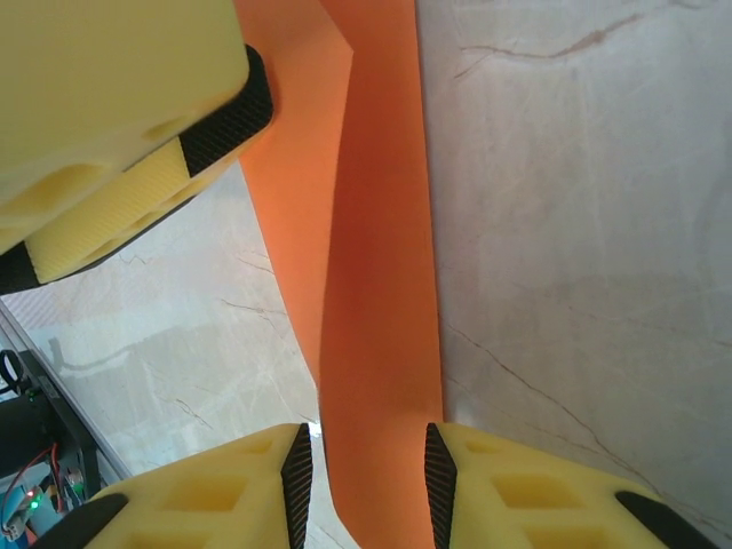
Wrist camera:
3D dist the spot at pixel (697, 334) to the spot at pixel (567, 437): 3.0 centimetres
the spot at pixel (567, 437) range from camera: 8.4 centimetres
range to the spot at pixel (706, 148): 6.3 centimetres
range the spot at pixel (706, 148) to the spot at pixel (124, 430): 31.8 centimetres
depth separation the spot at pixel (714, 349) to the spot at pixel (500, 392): 2.6 centimetres
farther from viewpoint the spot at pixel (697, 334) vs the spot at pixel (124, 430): the spot at pixel (124, 430)
